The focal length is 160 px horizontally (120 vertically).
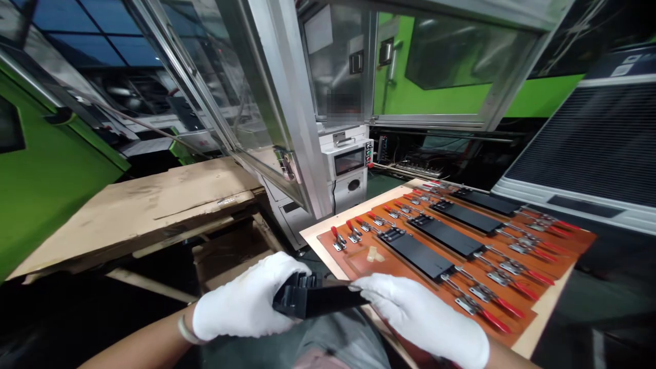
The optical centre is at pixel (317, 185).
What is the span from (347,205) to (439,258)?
26.99 inches

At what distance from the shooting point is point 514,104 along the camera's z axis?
99.6 centimetres

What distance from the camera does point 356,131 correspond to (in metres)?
0.82

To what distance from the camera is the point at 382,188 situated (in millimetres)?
1920

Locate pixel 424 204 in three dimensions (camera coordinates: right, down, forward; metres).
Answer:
(0.486, 0.116, 0.733)

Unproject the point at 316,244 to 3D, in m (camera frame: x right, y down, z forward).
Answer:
(-0.001, 0.294, 0.601)

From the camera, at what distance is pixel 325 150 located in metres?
0.77

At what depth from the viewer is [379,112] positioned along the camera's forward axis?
5.630ft

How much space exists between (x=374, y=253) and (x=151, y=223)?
0.63 metres

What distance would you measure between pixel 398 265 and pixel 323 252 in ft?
0.79

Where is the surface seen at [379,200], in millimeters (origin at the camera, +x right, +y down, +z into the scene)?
(308, 101, 794)

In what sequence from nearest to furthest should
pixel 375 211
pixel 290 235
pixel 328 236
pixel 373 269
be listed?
pixel 373 269 → pixel 328 236 → pixel 375 211 → pixel 290 235

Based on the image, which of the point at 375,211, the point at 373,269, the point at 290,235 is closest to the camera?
the point at 373,269

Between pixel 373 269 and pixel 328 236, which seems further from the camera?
pixel 328 236

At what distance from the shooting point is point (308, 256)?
1155 mm

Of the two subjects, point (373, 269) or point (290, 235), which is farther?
point (290, 235)

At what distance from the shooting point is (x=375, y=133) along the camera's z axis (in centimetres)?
190.3

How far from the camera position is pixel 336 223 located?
0.68m

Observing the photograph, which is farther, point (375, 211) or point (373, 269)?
point (375, 211)

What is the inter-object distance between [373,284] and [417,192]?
726mm

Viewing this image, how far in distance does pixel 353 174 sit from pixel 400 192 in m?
0.31

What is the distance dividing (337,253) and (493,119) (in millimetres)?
733

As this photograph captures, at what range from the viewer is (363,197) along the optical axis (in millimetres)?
1214
